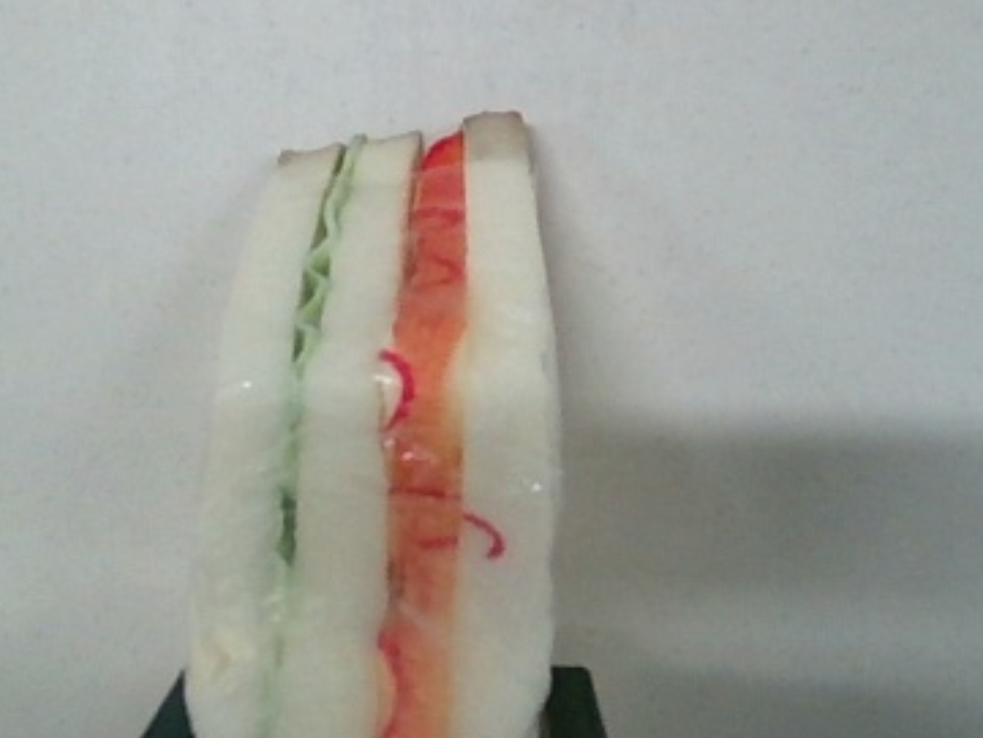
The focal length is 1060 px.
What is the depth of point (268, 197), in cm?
18.3
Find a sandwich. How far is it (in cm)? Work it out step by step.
Location: (382, 581)
Opposite edges: (196, 559), (552, 572)
Size in pixels = sqrt((552 - 196)^2 + (572 - 559)^2) = 356 px
True size: about 4.6 cm
Distance from the camera = focal length * true size / size in pixels = 1060 * 4.6 / 356 = 13.7 cm
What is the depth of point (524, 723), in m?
0.129
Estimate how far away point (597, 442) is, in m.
0.202
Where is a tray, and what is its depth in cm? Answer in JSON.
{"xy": [954, 200], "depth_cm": 19.1}
